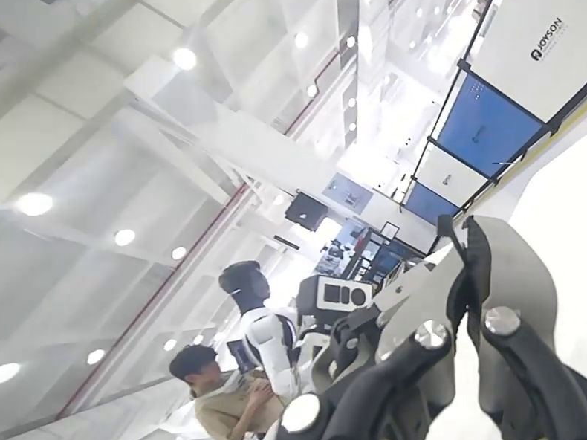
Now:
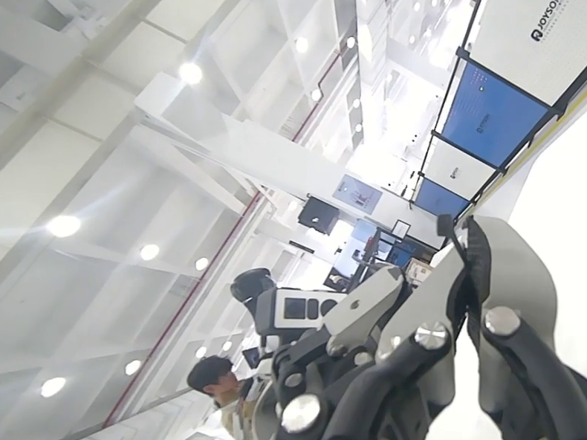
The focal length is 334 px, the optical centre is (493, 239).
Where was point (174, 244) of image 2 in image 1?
[151, 231]
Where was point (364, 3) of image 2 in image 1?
[367, 5]
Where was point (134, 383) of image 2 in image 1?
[94, 374]
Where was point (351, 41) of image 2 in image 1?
[351, 41]
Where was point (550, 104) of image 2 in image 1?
[544, 121]
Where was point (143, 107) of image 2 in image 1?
[133, 89]
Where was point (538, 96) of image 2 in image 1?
[533, 112]
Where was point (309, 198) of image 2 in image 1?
[298, 193]
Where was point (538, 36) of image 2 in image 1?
[537, 55]
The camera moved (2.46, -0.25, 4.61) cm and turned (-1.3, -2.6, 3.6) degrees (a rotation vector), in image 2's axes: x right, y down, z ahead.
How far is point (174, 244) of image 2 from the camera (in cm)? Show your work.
Match in image 1: (151, 231)
Lens distortion: small
Without the rotation = (151, 231) rotated by (1.3, 2.6, -3.6) degrees = (181, 244)
Parallax in x = 181 - 174 = 7 px, too small to triangulate
Estimated depth: about 386.0 cm
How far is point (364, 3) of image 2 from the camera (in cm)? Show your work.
Match in image 1: (367, 5)
Lens distortion: small
Without the rotation = (367, 5) rotated by (1.3, 2.6, -3.6) degrees = (368, 6)
Parallax in x = 368 - 364 = 4 px, too small to triangulate
Estimated depth: about 422.6 cm
